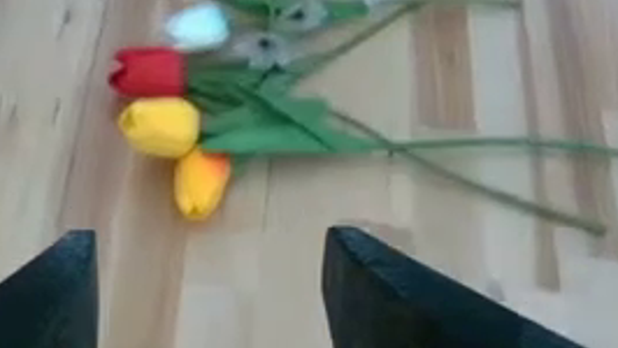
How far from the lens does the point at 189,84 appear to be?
18.34 inches

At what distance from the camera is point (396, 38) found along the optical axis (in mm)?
548

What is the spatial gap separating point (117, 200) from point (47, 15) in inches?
5.84

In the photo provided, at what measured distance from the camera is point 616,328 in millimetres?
483

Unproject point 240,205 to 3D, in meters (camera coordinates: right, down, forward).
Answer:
(-0.043, 0.019, 0.459)

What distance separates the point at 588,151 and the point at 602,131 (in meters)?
0.02

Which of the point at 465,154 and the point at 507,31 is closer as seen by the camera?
the point at 465,154

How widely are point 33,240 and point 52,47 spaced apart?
13.8cm

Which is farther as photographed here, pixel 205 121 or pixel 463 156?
pixel 463 156

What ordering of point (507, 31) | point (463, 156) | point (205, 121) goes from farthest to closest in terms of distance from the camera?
point (507, 31)
point (463, 156)
point (205, 121)

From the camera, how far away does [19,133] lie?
1.454ft

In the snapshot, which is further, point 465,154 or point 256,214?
point 465,154

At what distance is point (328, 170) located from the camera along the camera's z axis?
1.593 ft

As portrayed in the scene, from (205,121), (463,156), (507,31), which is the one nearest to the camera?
(205,121)

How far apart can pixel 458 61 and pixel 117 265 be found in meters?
0.28

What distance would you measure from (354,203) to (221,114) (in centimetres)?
9.8

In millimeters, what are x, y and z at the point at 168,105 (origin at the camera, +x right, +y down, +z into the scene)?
(-81, -39, 424)

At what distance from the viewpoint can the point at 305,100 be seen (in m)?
0.48

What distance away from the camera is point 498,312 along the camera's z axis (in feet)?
0.28

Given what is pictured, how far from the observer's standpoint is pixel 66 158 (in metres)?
0.44

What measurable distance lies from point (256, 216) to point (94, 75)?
141 mm

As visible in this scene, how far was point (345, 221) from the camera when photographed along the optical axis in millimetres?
472

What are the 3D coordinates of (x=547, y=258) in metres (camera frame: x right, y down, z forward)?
(0.138, 0.050, 0.494)
